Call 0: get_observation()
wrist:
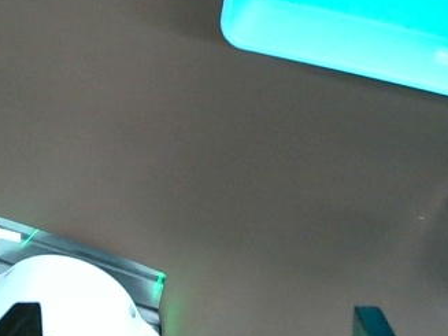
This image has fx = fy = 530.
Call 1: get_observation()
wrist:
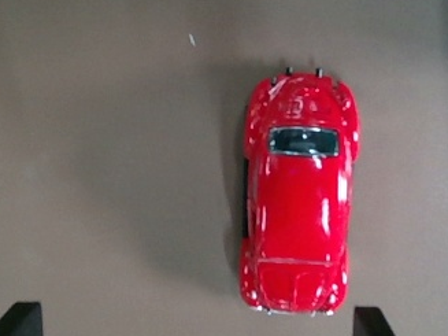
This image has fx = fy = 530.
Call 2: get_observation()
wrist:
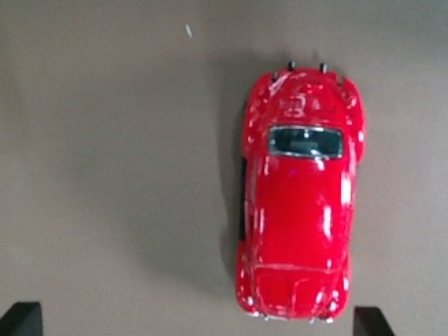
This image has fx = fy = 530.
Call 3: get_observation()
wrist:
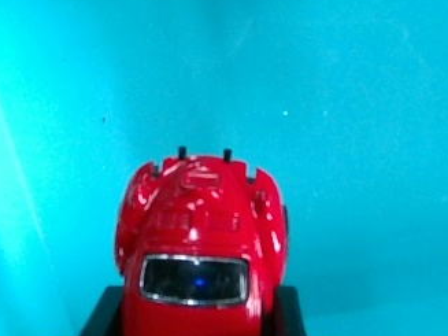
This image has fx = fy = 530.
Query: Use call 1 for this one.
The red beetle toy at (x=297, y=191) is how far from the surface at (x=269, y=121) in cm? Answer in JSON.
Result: {"answer_cm": 2.8}
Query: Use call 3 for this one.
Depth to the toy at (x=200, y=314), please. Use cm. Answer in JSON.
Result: {"answer_cm": 13.3}
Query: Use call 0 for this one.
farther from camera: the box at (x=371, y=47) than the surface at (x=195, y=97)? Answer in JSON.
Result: {"answer": false}
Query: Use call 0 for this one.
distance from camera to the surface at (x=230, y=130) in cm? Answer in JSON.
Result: {"answer_cm": 42.5}
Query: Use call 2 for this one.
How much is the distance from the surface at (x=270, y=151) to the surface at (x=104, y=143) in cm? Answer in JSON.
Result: {"answer_cm": 7.7}
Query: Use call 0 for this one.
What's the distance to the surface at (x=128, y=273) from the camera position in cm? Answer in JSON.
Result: {"answer_cm": 51.0}
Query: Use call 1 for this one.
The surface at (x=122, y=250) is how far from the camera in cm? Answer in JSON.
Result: {"answer_cm": 25.5}
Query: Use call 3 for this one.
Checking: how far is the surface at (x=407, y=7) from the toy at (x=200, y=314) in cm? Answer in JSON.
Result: {"answer_cm": 16.1}
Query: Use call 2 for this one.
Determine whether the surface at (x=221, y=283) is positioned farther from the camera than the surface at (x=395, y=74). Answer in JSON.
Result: {"answer": true}
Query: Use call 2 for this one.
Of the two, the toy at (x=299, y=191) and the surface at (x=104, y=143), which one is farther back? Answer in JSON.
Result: {"answer": "surface at (x=104, y=143)"}
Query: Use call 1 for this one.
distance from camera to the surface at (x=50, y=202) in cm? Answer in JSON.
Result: {"answer_cm": 25.0}
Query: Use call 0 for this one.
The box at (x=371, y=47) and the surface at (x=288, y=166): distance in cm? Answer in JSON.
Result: {"answer_cm": 13.8}
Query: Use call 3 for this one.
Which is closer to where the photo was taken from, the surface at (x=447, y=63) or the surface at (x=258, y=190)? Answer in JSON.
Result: {"answer": "surface at (x=258, y=190)"}
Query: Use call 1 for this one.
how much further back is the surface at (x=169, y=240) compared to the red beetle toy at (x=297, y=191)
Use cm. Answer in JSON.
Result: {"answer_cm": 5.1}
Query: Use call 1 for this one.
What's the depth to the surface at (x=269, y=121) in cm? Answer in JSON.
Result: {"answer_cm": 20.1}
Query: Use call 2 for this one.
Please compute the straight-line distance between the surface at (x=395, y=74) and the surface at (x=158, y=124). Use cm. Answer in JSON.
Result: {"answer_cm": 9.6}
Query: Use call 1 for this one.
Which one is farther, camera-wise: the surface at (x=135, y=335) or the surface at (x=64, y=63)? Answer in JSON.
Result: {"answer": "surface at (x=135, y=335)"}
